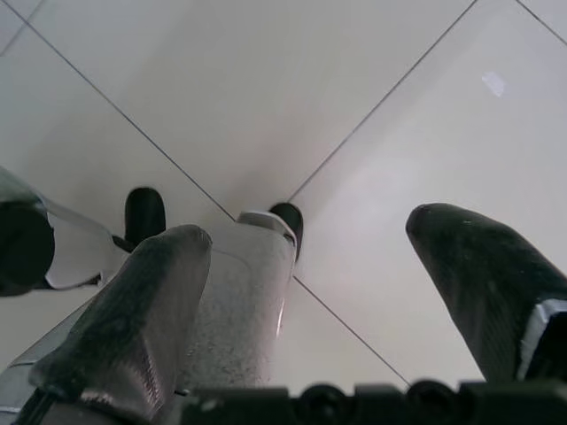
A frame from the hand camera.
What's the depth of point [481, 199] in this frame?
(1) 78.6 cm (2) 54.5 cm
(2) 54.5 cm

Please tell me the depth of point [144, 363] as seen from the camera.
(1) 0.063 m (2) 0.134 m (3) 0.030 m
(1) 0.063 m

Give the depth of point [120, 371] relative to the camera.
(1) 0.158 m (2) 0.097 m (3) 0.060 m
(3) 0.060 m

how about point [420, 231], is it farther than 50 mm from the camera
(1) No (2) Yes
(2) Yes

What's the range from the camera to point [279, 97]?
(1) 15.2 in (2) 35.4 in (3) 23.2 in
(3) 23.2 in

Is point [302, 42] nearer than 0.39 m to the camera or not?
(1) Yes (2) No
(2) No

